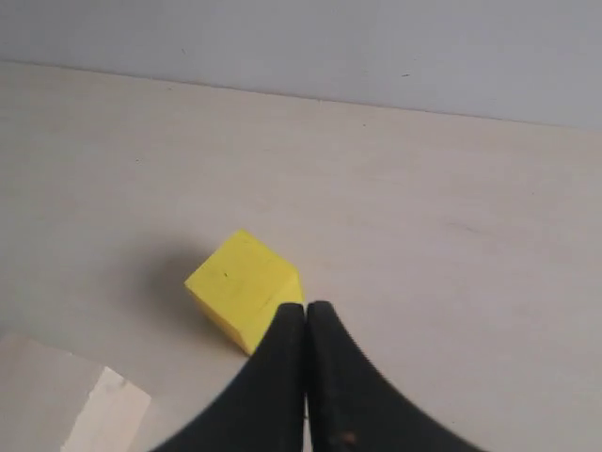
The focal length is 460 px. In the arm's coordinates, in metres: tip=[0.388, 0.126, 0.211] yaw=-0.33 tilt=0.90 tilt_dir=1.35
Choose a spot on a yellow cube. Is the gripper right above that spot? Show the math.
Yellow cube: pixel (241, 284)
Going straight down, the gripper lands at: (337, 433)
Offset right in the image: about -0.064 m
Offset up in the image: about 0.090 m
Image right, in the arm's axes = (cos(yaw), sin(yaw)) = (cos(-0.33), sin(-0.33)) = (0.946, -0.324)
Image up, in the arm's axes = (-sin(yaw), cos(yaw)) = (0.324, 0.946)
Move = offset right * image right + offset up * image up = -0.064 * (0.946, -0.324) + 0.090 * (0.324, 0.946) = (-0.031, 0.106) m
Goal = tip + move = (0.388, 0.126) + (-0.031, 0.106) = (0.357, 0.232) m
Length of the move = sqrt((-0.031)^2 + 0.106^2) = 0.110 m
Lined up (within 0.02 m)? 0.110 >= 0.02, so no
